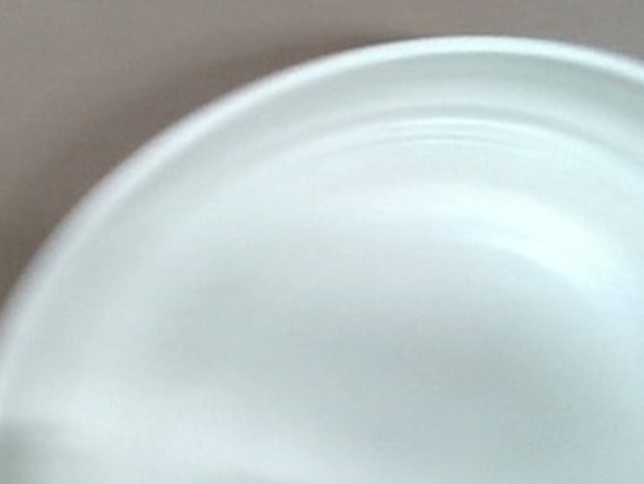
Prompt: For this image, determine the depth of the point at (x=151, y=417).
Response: 205 millimeters.

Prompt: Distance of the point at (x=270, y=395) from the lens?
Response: 211 millimeters.

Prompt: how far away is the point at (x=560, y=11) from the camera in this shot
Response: 209 millimeters.

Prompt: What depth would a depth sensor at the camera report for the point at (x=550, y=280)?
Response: 216 millimeters.

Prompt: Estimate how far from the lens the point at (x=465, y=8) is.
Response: 206 millimeters.

